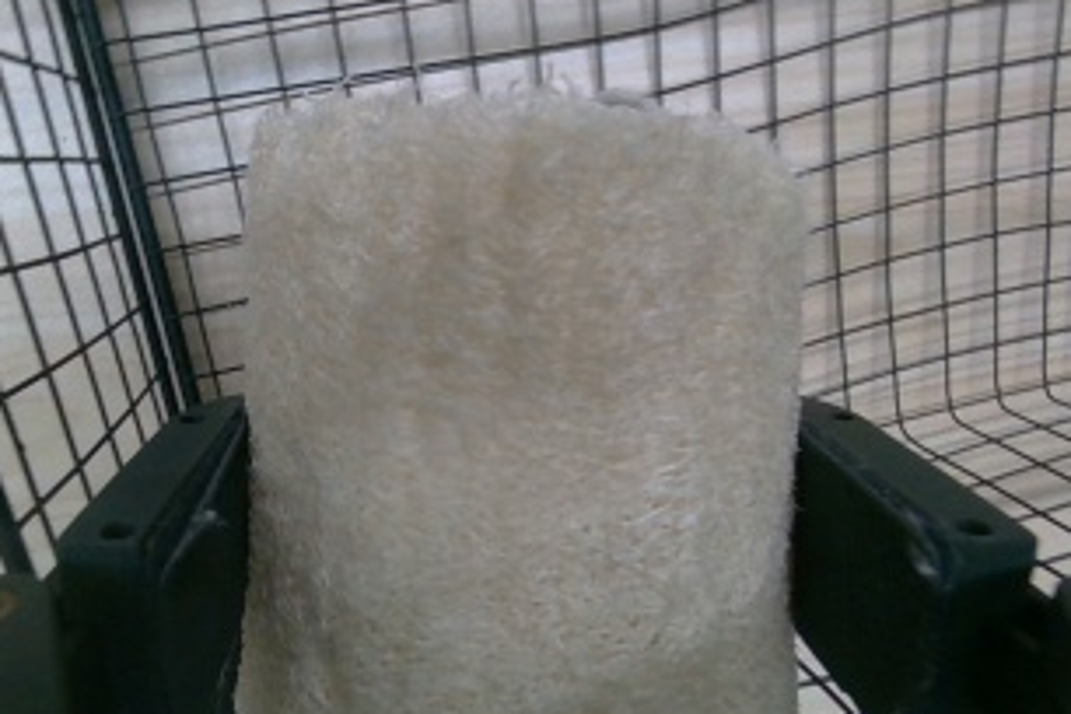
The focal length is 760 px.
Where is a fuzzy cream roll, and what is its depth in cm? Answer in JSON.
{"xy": [523, 250], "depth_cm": 6.9}
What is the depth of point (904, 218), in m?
0.17
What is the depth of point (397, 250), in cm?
7.1
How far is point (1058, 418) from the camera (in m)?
0.19
